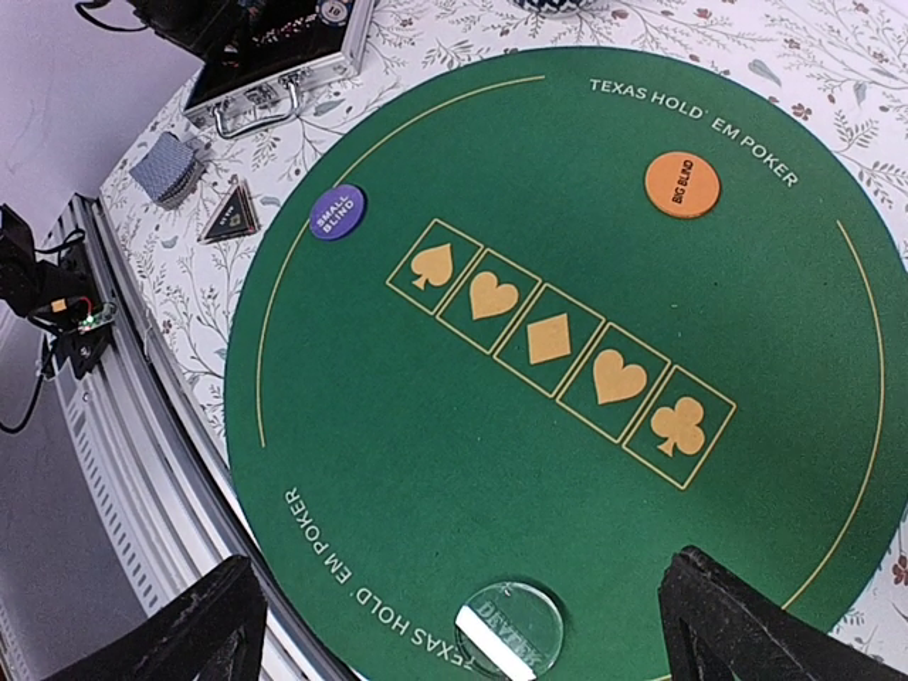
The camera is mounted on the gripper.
How far across, left or right, is the orange button near [681, 183] from the jaws? I need it in millimetres.

142 mm to the right.

sideways move needed to align with the purple button near [338, 213]? I need it in millimetres.

87 mm to the left.

